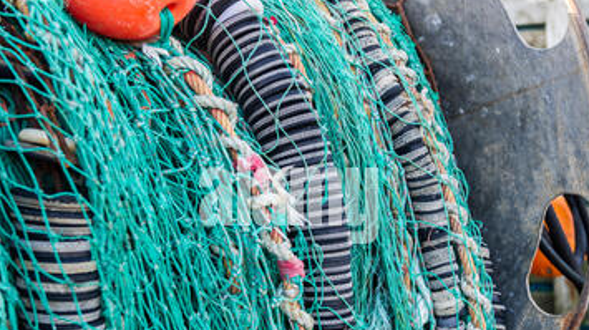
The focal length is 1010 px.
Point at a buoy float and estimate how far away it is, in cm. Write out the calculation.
Pixel: (569, 234)
Endpoints: (543, 277), (568, 204)
Apparent size = sqrt((568 - 543)**2 + (277 - 204)**2) = 77 px
Actual size ~ 13.5 cm
Depth = focal length * actual size / apparent size = 1010 * 13.5 / 77 = 177.1 cm
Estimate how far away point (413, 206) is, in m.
1.48
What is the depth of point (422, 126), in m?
1.47
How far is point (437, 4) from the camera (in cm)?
159.7
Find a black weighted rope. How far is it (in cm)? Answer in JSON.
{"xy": [291, 153], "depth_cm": 136.9}
